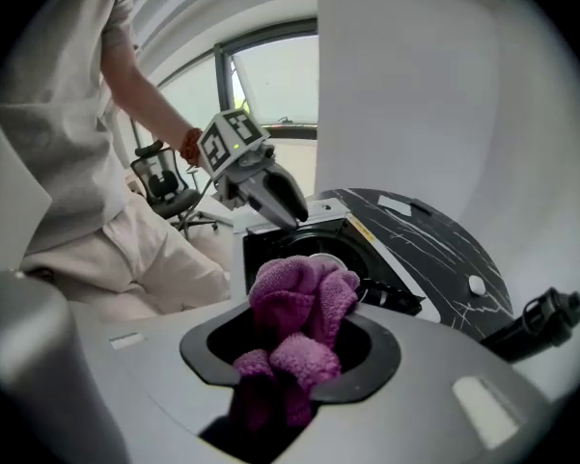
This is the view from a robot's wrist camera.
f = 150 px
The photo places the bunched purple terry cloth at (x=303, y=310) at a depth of 7.9 cm.
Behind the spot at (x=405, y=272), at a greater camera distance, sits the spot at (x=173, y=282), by 13.2 cm.
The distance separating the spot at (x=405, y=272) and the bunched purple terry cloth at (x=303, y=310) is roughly 20.5 cm.
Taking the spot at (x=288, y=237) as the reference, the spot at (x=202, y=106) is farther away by 79.6 cm.
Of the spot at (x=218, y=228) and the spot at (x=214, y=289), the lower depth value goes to the spot at (x=214, y=289).
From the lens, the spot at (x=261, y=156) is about 19.7 cm away.
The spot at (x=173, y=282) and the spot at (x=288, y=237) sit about 34.1 cm from each other.
